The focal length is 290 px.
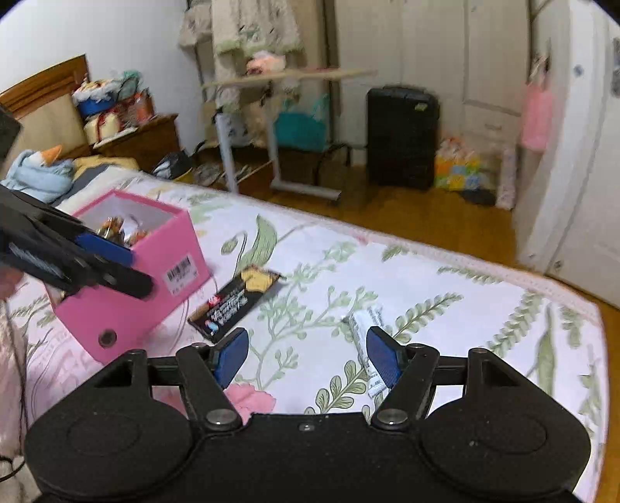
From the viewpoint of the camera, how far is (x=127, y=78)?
3.601ft

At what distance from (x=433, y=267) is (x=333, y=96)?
4.457 feet

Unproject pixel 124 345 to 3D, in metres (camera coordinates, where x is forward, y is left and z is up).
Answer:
(0.298, 0.224, -0.096)

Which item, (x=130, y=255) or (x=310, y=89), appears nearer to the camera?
(x=130, y=255)

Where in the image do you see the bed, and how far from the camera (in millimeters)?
(387,279), 358 millimeters

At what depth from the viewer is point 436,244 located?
1.11m

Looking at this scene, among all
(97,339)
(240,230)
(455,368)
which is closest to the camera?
(455,368)

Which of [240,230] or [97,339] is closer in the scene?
[97,339]

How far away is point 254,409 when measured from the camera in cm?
24.5

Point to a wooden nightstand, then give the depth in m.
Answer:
(143, 139), 1.166 m

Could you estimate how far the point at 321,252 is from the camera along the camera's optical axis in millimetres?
413

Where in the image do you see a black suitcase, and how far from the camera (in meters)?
(401, 135), 1.278 meters

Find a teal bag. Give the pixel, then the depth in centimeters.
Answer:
(300, 128), 142.7 centimeters

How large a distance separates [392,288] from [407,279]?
2.7 cm

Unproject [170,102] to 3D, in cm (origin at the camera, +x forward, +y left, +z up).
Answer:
(152.6, 89.5, 109.8)

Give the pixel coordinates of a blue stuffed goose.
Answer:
[39, 170]

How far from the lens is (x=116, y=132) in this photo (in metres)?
1.12

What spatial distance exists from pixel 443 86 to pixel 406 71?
214 millimetres

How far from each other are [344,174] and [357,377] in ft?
4.99

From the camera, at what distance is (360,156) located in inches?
65.28

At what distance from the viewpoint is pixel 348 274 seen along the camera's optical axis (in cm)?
37.2

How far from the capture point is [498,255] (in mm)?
1029

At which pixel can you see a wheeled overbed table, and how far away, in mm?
(286, 77), 771 mm
